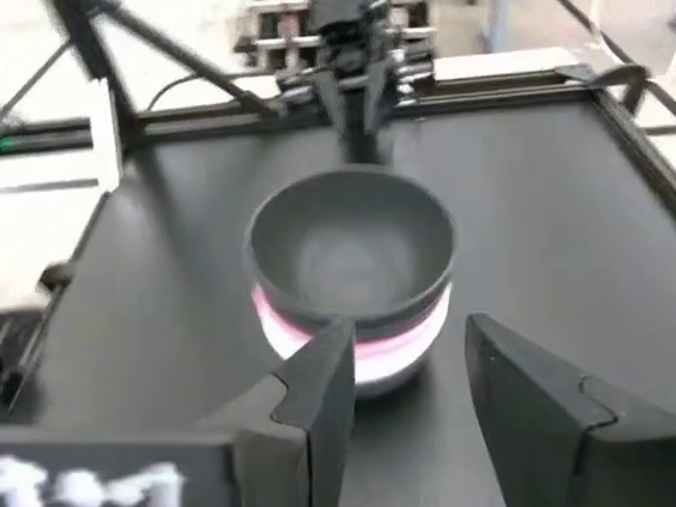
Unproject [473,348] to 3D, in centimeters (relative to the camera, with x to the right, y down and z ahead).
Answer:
(2.9, 2.0, 9.6)

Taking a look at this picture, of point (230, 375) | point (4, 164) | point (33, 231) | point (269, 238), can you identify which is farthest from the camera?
point (4, 164)

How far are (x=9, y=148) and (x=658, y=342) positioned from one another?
3.188 feet

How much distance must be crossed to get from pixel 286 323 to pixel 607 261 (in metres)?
0.368

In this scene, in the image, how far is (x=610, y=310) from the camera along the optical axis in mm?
433

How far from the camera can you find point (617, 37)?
2687 millimetres

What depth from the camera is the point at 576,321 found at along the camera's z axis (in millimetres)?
431

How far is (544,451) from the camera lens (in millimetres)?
66

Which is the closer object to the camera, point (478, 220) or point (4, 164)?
point (478, 220)

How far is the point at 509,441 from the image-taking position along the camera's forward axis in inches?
3.08

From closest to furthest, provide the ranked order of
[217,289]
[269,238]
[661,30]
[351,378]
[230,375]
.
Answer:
[351,378] < [269,238] < [230,375] < [217,289] < [661,30]

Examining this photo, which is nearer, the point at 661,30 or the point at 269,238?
the point at 269,238

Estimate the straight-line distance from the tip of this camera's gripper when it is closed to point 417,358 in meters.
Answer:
0.241

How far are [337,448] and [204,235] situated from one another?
0.549m

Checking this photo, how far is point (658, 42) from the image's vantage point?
2.581m

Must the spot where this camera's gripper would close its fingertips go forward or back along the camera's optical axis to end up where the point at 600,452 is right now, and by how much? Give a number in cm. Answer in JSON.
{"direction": "back", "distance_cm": 5.6}

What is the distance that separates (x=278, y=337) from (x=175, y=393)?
16.9 centimetres

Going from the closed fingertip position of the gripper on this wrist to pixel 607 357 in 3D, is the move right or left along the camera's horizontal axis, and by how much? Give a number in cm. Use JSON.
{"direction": "right", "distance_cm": 23.2}

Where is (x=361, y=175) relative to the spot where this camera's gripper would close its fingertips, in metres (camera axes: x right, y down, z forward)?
(0.003, -0.086, 0.282)

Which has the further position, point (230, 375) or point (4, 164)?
point (4, 164)

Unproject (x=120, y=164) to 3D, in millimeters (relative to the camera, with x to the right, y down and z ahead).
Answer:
(-329, -136, 710)

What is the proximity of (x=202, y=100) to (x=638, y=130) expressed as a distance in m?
0.713

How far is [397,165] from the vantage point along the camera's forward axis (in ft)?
2.108

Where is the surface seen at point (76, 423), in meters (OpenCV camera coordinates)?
(-0.247, 0.161, 0.442)

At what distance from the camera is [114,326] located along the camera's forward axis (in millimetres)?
517

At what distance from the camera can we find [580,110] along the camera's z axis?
0.677m

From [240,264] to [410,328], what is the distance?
0.974 feet
